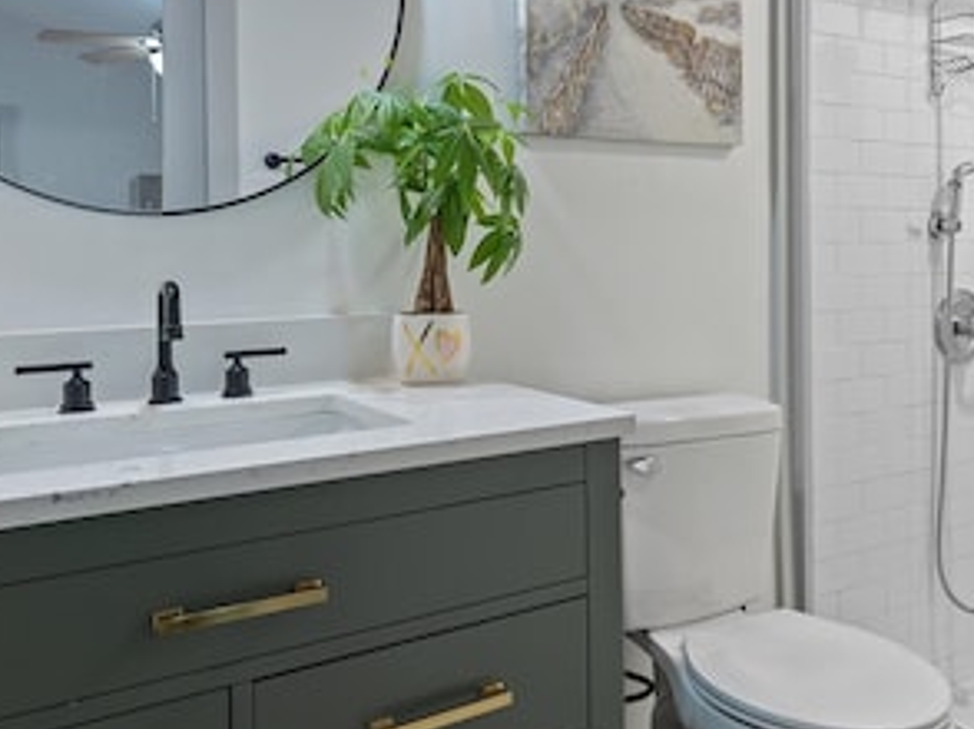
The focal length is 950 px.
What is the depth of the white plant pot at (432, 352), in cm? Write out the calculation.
Opposite edges: (391, 348), (472, 348)
True span ≈ 13.7 cm
Span in the image = 472 − 391 = 81 px
Depth = focal length × true span / span in the image = 950 × 13.7 / 81 = 160.7 cm
